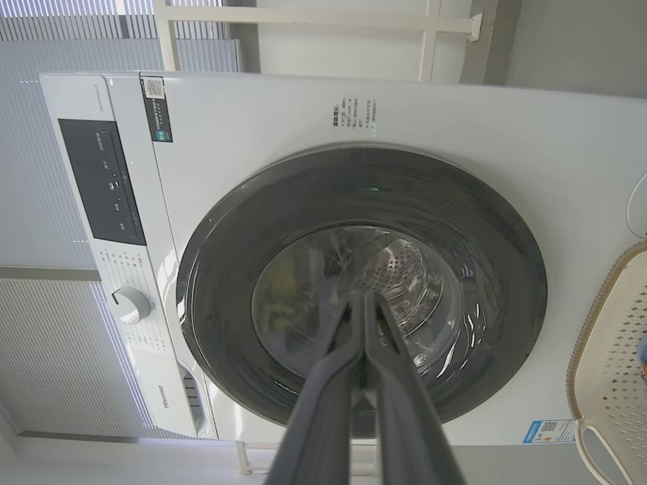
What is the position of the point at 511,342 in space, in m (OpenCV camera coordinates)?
(0.257, 0.137, 0.447)

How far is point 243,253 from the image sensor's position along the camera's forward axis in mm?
420

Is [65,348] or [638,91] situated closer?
[638,91]

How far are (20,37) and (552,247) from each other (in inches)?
74.91

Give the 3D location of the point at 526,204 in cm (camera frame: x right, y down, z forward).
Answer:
(24.8, -4.8, 41.1)

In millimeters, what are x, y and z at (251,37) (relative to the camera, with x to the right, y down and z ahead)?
(-248, -712, 1288)

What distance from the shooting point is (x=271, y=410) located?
1.797ft

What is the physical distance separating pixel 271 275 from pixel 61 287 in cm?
215.5

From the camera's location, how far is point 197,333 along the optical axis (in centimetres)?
46.7

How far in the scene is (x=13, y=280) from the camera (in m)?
2.076

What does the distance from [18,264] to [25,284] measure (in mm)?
130

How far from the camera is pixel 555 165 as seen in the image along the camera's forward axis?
1.280 ft

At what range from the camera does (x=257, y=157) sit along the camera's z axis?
1.386 ft

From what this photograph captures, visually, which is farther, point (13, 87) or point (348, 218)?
point (13, 87)

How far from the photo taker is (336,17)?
1152 mm

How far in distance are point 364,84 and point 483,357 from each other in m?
0.389

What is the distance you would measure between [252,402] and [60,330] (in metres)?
2.222

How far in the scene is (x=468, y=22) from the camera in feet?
3.601

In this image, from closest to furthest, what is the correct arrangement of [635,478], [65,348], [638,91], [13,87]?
[635,478]
[638,91]
[13,87]
[65,348]

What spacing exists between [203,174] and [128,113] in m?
0.103

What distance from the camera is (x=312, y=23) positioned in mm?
1198

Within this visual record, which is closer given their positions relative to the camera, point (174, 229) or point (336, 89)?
point (336, 89)

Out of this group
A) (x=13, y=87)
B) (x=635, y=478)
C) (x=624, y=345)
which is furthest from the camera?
(x=13, y=87)
